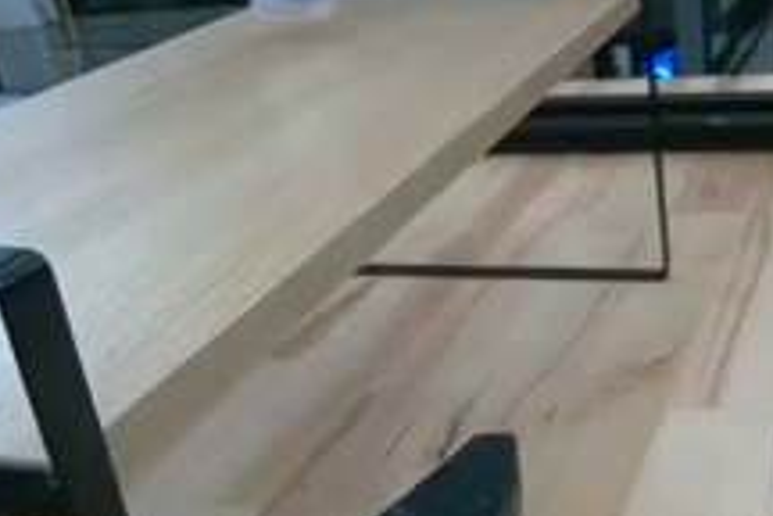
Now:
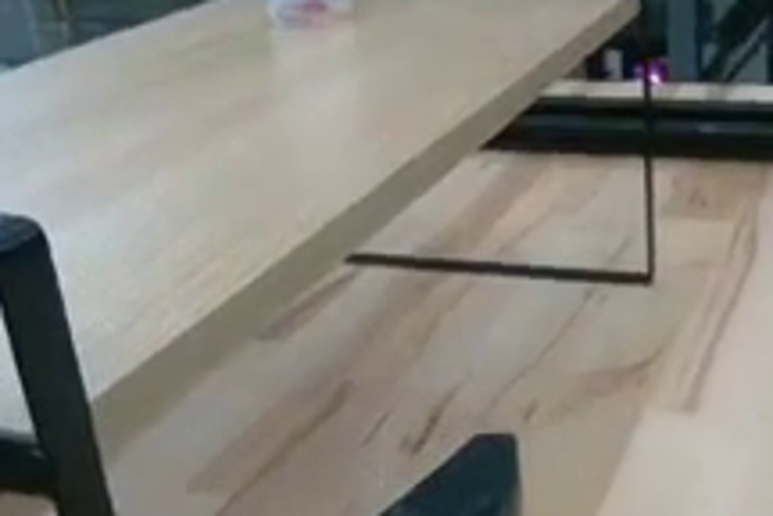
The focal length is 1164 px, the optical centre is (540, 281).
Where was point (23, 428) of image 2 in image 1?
[38, 457]
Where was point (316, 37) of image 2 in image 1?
[320, 52]
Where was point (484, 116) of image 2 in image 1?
[488, 122]
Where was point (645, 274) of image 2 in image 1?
[661, 269]
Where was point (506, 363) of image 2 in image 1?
[525, 367]
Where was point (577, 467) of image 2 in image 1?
[600, 467]
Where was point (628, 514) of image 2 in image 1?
[653, 511]
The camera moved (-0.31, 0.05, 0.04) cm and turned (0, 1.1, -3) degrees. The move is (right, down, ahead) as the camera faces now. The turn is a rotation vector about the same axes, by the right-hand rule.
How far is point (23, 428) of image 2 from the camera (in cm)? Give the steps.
Match in image 1: (38, 457)
Lens distortion: small
With the camera's turn undone = (38, 457) rotated by (0, -1.1, 3) degrees = (3, 431)
Disparity in x = 3 − 23 = -20 px
Pixels from centre = 3 − 540 = -537 px
Depth = (focal length × move right − pixels from centre × move ahead) ÷ disparity = (1164 × (-0.31) − (-537) × 0.04) ÷ (-20) = (-360.84 − (-21.48)) ÷ (-20) = -339.36 ÷ (-20) = 17.0 cm
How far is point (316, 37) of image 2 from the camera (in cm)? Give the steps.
Match in image 1: (320, 52)
Lens distortion: small
With the camera's turn undone = (320, 52) rotated by (0, -1.1, 3) degrees = (309, 39)
Disparity in x = 309 − 316 = -7 px, too small to triangulate
Estimated depth ≈ 44.3 cm
